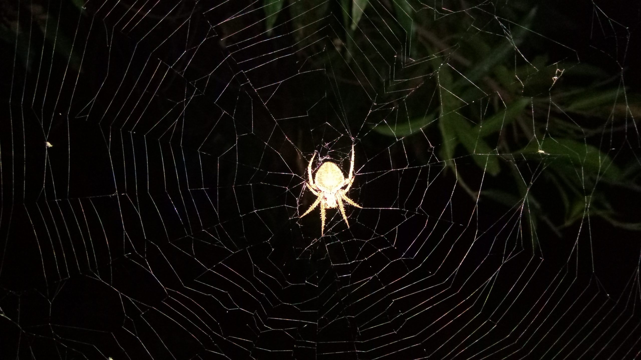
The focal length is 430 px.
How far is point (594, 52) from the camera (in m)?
0.212
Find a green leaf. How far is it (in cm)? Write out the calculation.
Position in the image: (461, 129)
Edge pixels: (439, 70), (493, 175)
Span in the image = sqrt((493 - 439)^2 + (175 - 70)^2) = 118 px
Real span ≈ 6.5 cm
Depth = focal length * real span / span in the image = 430 * 6.5 / 118 = 23.7 cm
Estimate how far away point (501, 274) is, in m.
0.258
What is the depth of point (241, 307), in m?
0.266
